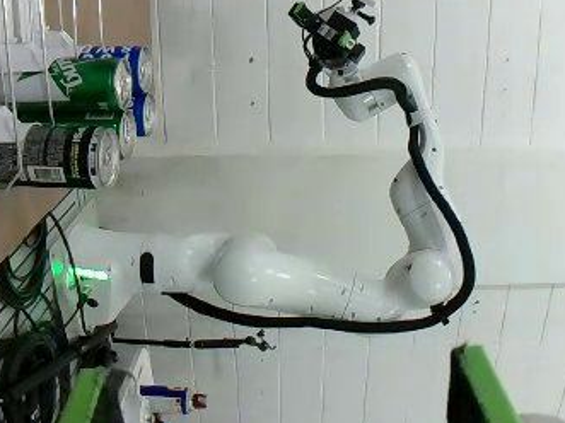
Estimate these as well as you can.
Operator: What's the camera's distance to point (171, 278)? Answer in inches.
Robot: About 43.3 in
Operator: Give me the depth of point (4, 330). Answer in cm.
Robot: About 88.4 cm
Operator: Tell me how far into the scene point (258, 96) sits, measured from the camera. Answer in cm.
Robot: About 216.5 cm
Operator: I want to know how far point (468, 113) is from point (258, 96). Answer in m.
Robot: About 0.771 m
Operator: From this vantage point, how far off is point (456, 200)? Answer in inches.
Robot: About 90.9 in
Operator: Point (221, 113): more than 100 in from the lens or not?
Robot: No
